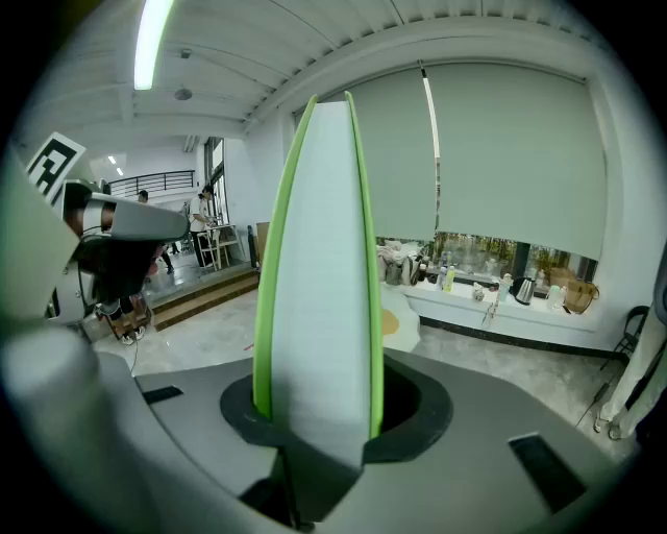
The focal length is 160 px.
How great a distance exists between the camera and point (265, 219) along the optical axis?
8.008 feet

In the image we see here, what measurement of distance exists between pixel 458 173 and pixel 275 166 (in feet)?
7.217

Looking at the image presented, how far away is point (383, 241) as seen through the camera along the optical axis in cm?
195.5

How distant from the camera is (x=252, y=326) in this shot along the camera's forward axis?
1536mm

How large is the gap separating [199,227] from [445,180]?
3617 millimetres

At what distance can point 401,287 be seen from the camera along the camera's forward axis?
4.584 ft

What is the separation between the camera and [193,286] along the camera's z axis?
1948 millimetres

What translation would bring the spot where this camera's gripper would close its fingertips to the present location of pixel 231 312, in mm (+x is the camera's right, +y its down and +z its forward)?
(-1337, 532, 1693)

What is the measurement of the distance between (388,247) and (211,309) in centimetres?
244.0

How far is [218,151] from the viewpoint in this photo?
3125 millimetres

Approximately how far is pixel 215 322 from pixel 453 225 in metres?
2.704

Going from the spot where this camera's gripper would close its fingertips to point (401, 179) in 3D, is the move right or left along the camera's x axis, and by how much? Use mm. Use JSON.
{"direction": "right", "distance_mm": 634}

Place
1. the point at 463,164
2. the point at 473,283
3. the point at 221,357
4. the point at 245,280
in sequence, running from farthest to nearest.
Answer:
the point at 245,280, the point at 473,283, the point at 221,357, the point at 463,164

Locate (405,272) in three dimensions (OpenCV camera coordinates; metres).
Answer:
(0.630, 0.047, 1.331)

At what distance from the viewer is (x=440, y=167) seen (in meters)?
1.077

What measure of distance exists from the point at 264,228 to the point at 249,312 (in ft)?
4.647

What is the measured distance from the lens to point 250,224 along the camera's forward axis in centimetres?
277.5

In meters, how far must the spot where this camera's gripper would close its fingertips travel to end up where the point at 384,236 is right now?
1.608

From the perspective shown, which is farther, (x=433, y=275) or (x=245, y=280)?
(x=245, y=280)

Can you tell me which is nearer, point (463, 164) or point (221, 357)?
point (463, 164)

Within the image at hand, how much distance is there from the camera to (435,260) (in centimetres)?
166.4

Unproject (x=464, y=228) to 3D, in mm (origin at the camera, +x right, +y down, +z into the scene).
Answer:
(1111, -332, 1114)

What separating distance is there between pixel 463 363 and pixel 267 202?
9.956 ft

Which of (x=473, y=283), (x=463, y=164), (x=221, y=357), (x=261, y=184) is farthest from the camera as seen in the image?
(x=261, y=184)

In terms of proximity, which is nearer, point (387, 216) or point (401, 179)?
point (401, 179)

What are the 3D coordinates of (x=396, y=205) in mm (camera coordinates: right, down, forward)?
(595, -597, 1414)

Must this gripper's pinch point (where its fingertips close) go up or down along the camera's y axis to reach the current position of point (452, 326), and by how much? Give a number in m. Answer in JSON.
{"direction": "down", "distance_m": 0.495}
